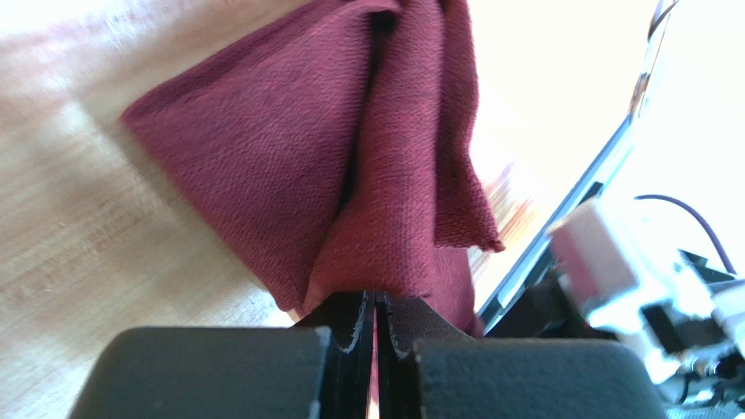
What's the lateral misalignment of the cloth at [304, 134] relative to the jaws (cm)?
Left by 2.0 centimetres.
